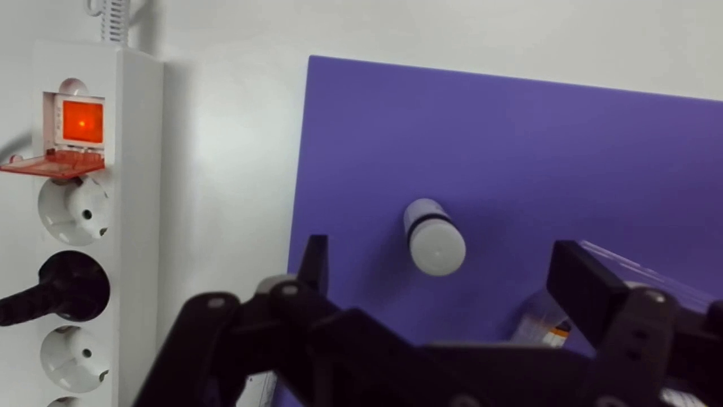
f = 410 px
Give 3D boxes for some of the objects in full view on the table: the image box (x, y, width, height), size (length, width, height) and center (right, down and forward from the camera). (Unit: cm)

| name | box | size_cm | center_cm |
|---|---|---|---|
| white cylindrical vial | [404, 198, 62, 78] | [2.2, 2.0, 8.2] | [3.2, 1.2, 20.2] |

